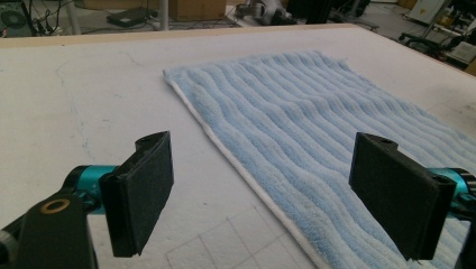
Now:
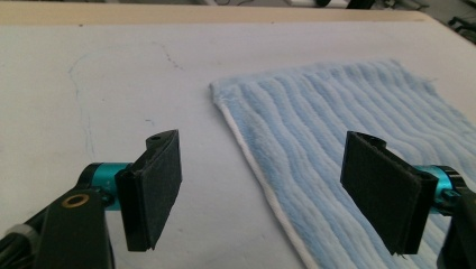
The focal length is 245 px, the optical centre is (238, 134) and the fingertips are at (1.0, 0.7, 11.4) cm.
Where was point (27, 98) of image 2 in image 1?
[25, 87]
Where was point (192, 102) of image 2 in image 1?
[150, 84]
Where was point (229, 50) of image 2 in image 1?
[179, 52]
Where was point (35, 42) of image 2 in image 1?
[28, 56]
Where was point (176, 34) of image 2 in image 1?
[138, 46]
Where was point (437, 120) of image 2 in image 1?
[348, 85]
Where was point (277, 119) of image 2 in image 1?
[214, 87]
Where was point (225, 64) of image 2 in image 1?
[175, 59]
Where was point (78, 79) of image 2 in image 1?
[62, 75]
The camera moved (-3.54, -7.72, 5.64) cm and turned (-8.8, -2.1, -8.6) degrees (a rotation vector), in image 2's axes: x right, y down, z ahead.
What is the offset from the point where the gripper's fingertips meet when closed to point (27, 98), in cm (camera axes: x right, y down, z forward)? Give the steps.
Match in image 1: (25, 87)
Lens distortion: small
Without the rotation = (25, 87) rotated by (8.8, 2.1, 8.6) degrees = (42, 17)
Disparity in y = 17 - 98 = -81 px
Pixels from centre = 17 - 134 = -117 px
Depth = (focal length × move down - pixels from centre × move ahead) / disparity = (245 × (-7.72) - (-117) × 5.64) / (-81) = (-1891.4 - (-659.88)) / (-81) = -1231.52 / (-81) = 15.2 cm
Right of the camera ≈ -13.3 cm
Down from the camera ≈ -2.3 cm
From the fingertips = (right, down, depth) - fingertips = (-13.3, -2.3, 15.2) - (1.0, 0.7, 11.4) = (-14.3, -3.0, 3.8) cm
Between the fingers? no
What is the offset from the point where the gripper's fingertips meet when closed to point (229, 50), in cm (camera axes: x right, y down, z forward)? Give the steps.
Match in image 1: (179, 52)
Lens distortion: small
Without the rotation = (179, 52) rotated by (8.8, 2.1, 8.6) degrees = (201, 0)
Disparity in y = 0 - 50 = -50 px
Pixels from centre = 0 - 134 = -134 px
Depth = (focal length × move down - pixels from centre × move ahead) / disparity = (245 × (-7.72) - (-134) × 5.64) / (-50) = (-1891.4 - (-755.76)) / (-50) = -1135.64 / (-50) = 22.7 cm
Right of the camera = (x - centre x) × depth / focal length = (229 - 238) × 22.7 / 245 = -0.8 cm
Down from the camera = (y - centre y) × depth / focal length = (50 - 134) × 22.7 / 245 = -7.8 cm
From the fingertips = (right, down, depth) - fingertips = (-0.8, -7.8, 22.7) - (1.0, 0.7, 11.4) = (-1.8, -8.5, 11.3) cm
Between the fingers? no
